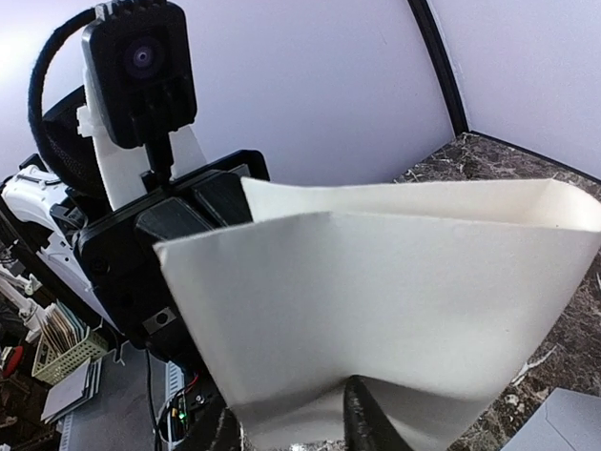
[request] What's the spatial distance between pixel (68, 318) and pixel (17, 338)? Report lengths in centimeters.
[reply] 282.1
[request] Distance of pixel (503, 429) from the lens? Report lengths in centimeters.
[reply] 25.3
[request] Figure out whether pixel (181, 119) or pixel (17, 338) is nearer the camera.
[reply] pixel (181, 119)
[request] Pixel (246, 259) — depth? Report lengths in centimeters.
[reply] 6.7
